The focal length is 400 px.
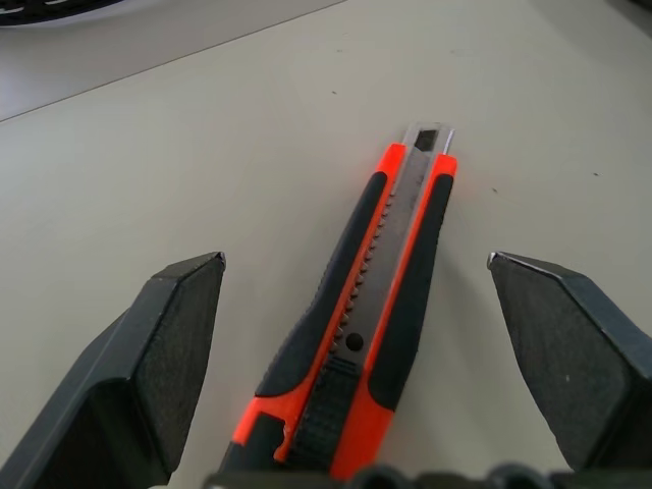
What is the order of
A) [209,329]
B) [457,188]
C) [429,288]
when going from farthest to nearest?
1. [457,188]
2. [429,288]
3. [209,329]

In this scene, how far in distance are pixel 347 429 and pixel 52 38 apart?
235 mm

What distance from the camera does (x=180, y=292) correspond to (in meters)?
0.074

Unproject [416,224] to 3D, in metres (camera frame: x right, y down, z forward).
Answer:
(0.028, -0.006, 0.123)

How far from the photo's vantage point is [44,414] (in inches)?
2.16

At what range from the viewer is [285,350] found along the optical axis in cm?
10.4

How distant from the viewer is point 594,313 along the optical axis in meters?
0.067

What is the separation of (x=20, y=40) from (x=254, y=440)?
234 millimetres

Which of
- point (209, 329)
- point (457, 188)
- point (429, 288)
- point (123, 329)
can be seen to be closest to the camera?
point (123, 329)

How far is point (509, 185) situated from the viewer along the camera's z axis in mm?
134

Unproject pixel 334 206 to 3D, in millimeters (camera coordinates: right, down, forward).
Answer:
(3, -13, 136)

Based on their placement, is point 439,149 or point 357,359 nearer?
point 357,359

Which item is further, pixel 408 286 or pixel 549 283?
pixel 408 286

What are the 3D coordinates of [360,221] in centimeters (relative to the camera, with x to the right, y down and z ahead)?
(1.1, -0.7, 12.4)

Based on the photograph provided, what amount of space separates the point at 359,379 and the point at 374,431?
13 mm

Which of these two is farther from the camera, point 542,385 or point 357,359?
point 357,359

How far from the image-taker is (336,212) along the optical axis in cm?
13.5

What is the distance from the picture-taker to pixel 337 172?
143 millimetres

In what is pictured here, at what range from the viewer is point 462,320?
11.1 centimetres

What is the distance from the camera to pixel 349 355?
105 millimetres

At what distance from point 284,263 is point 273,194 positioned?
2.9cm

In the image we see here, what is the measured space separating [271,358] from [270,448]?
0.081ft
